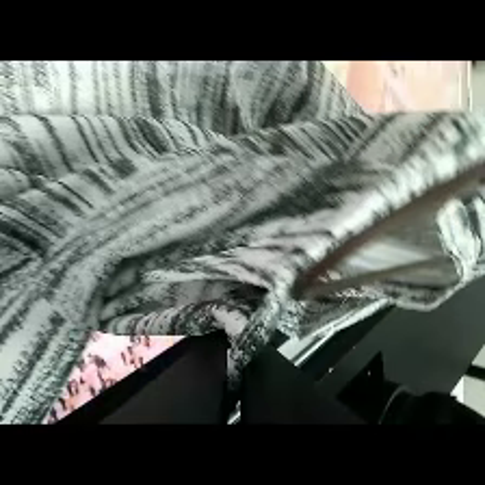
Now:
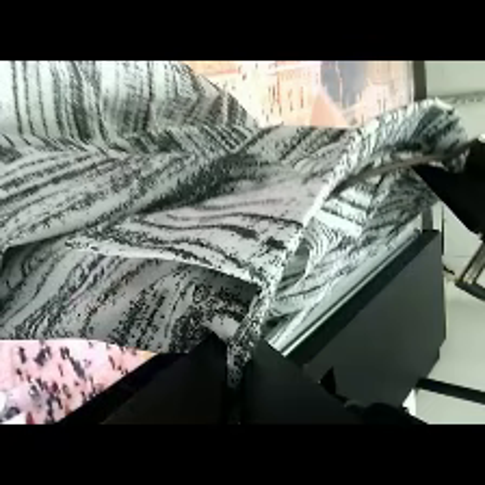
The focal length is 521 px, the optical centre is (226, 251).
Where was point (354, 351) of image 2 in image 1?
[403, 336]
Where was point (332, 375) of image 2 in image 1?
[380, 361]
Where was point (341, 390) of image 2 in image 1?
[389, 376]
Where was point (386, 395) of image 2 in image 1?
[435, 382]
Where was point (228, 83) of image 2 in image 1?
hidden
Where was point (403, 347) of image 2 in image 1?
[455, 332]
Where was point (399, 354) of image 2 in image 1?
[450, 339]
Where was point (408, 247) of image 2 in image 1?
hidden
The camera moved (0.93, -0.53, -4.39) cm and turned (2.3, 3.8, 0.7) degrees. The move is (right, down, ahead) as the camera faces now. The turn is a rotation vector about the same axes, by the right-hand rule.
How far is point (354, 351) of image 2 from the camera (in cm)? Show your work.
Same point in image 1: (403, 336)
Lens distortion: small
With the camera's turn undone = (403, 336) rotated by (-2.3, -3.8, -0.7) degrees = (368, 354)
Disparity in x = 368 - 354 = 14 px
Pixels from centre = 368 - 226 = 142 px
Depth = (focal length * move right - pixels from centre * move ahead) / disparity = (521 * 0.93 - 142 * (-4.39)) / 14 = (484.53 - (-623.38)) / 14 = 1107.91 / 14 = 79.1 cm
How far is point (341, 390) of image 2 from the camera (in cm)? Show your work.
Same point in image 1: (389, 376)
Lens distortion: small
With the camera's turn undone = (389, 376) rotated by (-2.3, -3.8, -0.7) degrees = (355, 394)
Disparity in x = 355 - 341 = 14 px
Pixels from centre = 355 - 226 = 129 px
Depth = (focal length * move right - pixels from centre * move ahead) / disparity = (521 * 0.93 - 129 * (-4.39)) / 14 = (484.53 - (-566.31)) / 14 = 1050.84 / 14 = 75.1 cm
